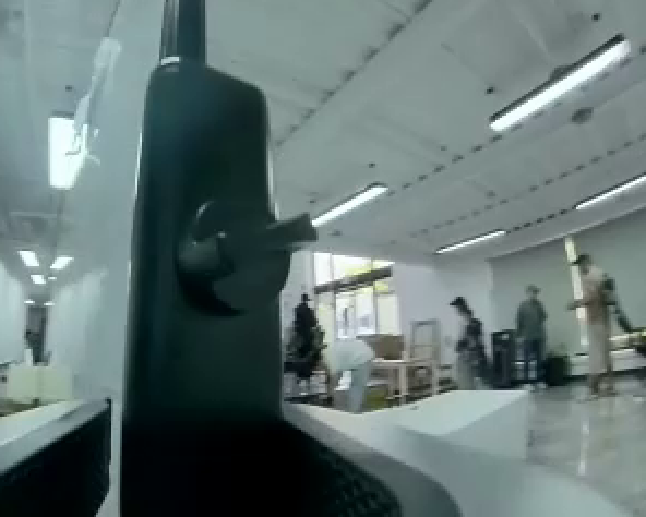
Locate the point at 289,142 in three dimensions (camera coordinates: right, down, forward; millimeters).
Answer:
(-256, -1007, 2813)

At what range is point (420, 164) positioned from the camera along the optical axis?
3611 mm

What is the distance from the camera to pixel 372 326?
662.6 cm

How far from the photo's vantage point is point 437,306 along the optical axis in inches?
258.05

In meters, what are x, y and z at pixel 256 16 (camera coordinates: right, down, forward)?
(-0.272, -1.353, 1.576)

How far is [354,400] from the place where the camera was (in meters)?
3.881

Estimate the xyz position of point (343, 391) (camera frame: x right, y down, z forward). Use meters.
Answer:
(0.296, 1.528, 3.846)

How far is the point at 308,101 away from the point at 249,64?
1.936 ft

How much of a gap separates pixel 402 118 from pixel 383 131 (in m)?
0.220

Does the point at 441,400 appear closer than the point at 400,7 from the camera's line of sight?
No

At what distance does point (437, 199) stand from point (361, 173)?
54.78 inches

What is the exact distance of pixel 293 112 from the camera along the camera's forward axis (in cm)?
247.1

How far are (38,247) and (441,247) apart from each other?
6.754 m

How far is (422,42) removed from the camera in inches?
73.14

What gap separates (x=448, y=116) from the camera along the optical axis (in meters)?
2.825

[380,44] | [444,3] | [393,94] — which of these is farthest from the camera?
[393,94]

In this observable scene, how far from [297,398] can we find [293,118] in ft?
11.047

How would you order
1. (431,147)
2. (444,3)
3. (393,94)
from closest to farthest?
(444,3) < (393,94) < (431,147)

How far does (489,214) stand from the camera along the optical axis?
525.1 cm

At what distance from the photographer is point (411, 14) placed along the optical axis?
5.808 feet

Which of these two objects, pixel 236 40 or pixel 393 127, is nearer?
pixel 236 40

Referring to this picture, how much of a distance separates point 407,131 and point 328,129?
2.495 ft
